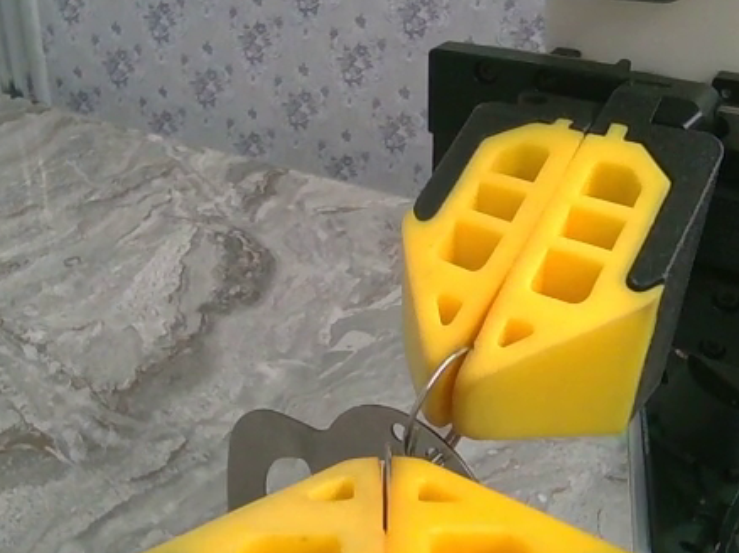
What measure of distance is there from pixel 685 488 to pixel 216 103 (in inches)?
24.55

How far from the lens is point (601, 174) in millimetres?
130

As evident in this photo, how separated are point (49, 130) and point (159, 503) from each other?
485 millimetres

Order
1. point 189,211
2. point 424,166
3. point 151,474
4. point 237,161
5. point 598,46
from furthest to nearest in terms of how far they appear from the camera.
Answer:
1. point 424,166
2. point 237,161
3. point 189,211
4. point 151,474
5. point 598,46

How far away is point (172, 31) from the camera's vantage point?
29.22 inches

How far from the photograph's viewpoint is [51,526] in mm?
349

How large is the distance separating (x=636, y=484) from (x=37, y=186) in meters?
0.554

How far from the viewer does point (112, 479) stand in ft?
1.235

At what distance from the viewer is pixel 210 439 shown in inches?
16.06

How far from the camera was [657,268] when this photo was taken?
0.369 feet

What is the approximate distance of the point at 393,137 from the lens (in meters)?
0.738

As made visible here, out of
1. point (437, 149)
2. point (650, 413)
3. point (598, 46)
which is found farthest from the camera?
point (650, 413)

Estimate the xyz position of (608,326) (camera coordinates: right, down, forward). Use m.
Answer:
(0.040, 0.008, 0.110)

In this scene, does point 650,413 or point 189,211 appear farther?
point 189,211

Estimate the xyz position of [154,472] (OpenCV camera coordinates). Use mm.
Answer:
(-123, 113, 383)

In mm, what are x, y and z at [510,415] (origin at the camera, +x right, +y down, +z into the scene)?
(25, 24, 116)

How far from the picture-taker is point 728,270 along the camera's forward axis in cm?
15.8

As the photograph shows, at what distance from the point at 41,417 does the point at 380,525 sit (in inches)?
15.38

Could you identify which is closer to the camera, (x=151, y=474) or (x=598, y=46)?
(x=598, y=46)

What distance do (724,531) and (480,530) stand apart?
0.382 meters

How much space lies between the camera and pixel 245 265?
55.3 cm

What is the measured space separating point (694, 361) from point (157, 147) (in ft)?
1.809

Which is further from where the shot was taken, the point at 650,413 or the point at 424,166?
the point at 424,166
